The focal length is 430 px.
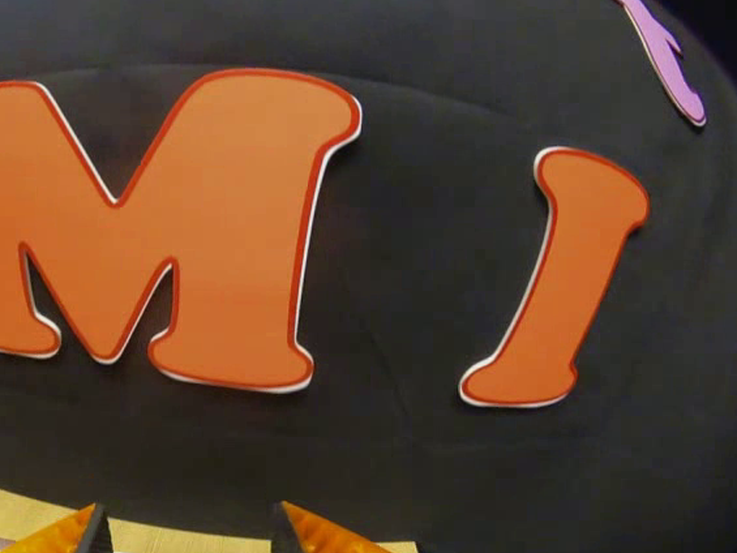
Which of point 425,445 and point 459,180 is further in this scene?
point 425,445

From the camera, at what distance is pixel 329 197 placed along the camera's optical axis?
28.4 centimetres

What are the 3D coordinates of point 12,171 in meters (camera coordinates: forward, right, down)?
(0.220, -0.250, -0.105)

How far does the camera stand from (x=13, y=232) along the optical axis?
23.7 cm

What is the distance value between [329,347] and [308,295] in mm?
54

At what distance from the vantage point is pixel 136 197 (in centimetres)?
25.4

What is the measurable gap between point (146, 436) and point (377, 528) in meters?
0.337

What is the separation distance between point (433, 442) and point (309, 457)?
130 mm

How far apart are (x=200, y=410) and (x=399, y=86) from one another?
345mm

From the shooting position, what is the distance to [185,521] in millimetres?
408

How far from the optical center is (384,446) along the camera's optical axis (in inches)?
15.31

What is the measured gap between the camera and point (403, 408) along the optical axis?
1.219ft

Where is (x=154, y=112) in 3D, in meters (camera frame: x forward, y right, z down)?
(0.239, -0.130, -0.133)

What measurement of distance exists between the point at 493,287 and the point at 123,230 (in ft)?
0.956

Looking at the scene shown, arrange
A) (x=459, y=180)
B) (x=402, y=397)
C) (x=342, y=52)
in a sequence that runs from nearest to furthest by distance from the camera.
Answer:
1. (x=342, y=52)
2. (x=459, y=180)
3. (x=402, y=397)

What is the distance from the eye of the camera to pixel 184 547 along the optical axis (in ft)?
1.306

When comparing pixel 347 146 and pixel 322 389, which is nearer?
pixel 347 146

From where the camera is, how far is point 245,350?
0.317m

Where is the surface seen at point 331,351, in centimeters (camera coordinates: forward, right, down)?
(33.2, -2.8, 6.8)

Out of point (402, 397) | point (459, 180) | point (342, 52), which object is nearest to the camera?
point (342, 52)

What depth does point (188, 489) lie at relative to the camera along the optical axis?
0.376 m

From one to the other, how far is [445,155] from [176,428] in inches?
13.98

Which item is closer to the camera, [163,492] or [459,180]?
[459,180]
